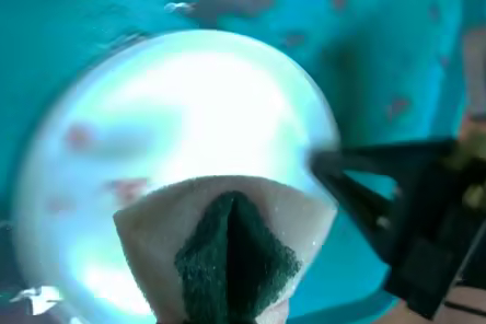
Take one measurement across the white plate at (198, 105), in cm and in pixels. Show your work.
Actual span ≈ 19.6 cm
Edge pixels: (32, 281), (292, 62)
Span in the image = sqrt((292 - 32)^2 + (281 - 62)^2) = 340 px
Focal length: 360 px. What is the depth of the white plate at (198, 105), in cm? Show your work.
Depth = focal length * actual span / span in the image = 360 * 19.6 / 340 = 20.8 cm
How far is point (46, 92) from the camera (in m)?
0.166
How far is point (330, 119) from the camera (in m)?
0.241
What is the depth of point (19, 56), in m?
0.157
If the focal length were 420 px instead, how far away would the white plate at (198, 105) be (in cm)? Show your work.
Depth = focal length * actual span / span in the image = 420 * 19.6 / 340 = 24.2 cm
